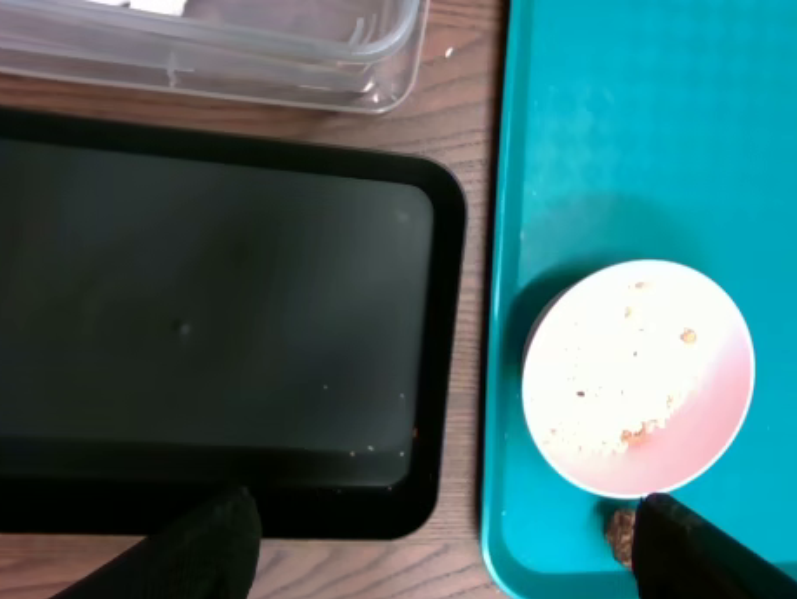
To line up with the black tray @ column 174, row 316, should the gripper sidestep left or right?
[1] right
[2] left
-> [2]
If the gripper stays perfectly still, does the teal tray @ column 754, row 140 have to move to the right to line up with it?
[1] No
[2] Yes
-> [1]
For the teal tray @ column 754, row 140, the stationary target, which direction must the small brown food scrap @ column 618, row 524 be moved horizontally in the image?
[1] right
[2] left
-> [1]
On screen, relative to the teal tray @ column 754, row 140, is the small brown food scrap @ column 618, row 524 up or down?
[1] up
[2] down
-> [2]
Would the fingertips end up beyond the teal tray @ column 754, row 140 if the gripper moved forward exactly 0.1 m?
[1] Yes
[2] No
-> [2]
